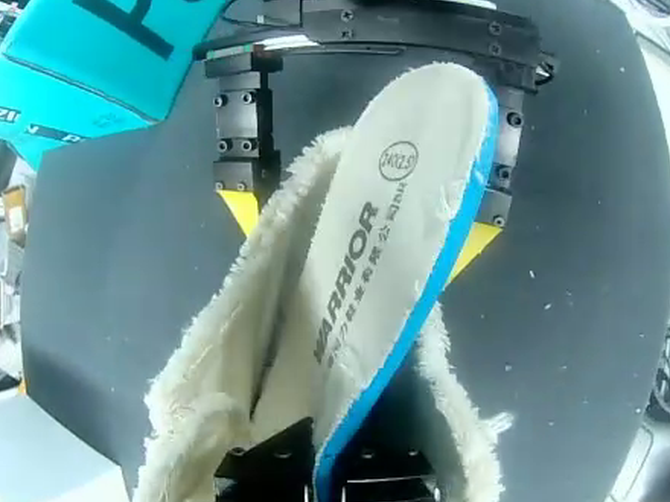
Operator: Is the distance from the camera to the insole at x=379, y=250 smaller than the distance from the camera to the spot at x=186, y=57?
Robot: yep
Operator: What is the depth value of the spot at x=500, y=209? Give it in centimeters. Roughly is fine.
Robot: approx. 11 cm
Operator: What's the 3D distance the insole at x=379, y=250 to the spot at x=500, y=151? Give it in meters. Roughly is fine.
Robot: approx. 0.06 m
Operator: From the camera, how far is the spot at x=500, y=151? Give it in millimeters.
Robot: approx. 101 mm
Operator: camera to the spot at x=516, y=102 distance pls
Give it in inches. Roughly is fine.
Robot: approx. 4 in
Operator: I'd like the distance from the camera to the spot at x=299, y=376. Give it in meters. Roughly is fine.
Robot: approx. 0.11 m
